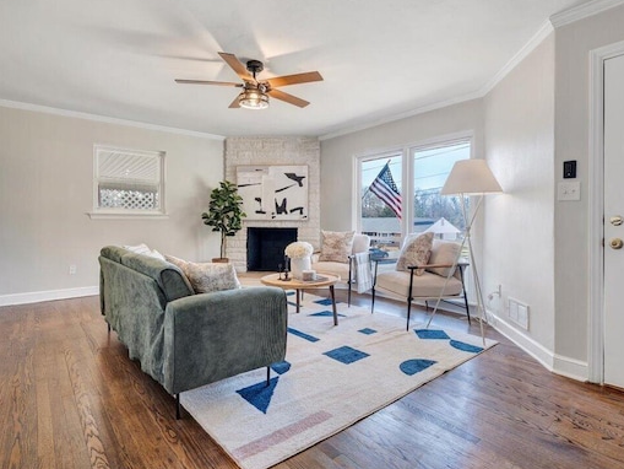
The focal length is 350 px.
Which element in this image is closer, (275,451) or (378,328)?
(275,451)

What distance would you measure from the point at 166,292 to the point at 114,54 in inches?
91.6

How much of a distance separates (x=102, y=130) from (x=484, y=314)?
5.40 meters

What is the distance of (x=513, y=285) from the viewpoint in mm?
3112

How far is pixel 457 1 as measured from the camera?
2.23 meters

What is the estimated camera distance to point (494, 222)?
3.56m

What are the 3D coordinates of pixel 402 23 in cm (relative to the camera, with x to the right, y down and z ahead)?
(66, -153, 250)

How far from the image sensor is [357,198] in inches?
214

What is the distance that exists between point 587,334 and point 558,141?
1.32 m

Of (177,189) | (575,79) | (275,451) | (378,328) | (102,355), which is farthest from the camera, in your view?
(177,189)

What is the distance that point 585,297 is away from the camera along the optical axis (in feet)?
7.53

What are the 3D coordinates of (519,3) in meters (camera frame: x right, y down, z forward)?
(1.37, -1.52, 2.22)

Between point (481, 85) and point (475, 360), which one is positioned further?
point (481, 85)

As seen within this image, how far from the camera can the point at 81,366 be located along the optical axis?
103 inches

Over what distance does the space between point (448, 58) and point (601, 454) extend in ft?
9.61

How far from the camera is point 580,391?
217cm

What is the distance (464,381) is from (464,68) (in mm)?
2717

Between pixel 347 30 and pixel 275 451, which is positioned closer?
pixel 275 451

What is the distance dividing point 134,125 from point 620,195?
18.5 feet

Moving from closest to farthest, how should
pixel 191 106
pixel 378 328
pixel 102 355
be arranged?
1. pixel 102 355
2. pixel 378 328
3. pixel 191 106

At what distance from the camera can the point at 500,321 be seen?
3.31 metres

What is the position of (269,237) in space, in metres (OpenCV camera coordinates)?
(-0.74, 0.05, 6.23)

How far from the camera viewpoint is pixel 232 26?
101 inches
